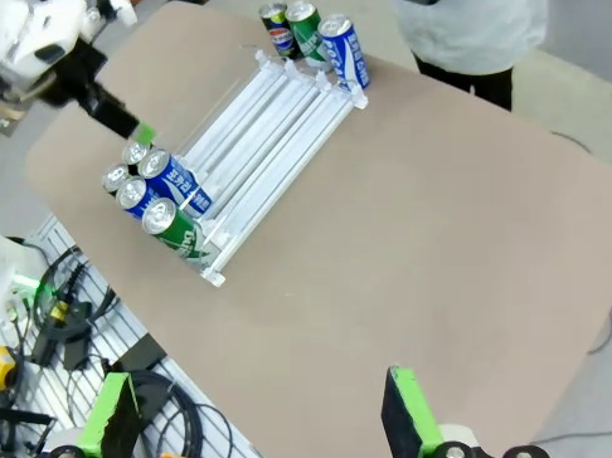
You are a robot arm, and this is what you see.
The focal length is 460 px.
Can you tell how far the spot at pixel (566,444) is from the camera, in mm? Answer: 1137 mm.
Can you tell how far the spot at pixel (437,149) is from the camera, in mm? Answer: 647 mm.
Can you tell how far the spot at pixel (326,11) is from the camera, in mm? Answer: 2222 mm.
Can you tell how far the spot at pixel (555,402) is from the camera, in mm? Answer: 457 mm.
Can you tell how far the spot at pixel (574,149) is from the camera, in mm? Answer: 578 mm.
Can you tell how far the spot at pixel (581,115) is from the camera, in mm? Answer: 1540 mm.
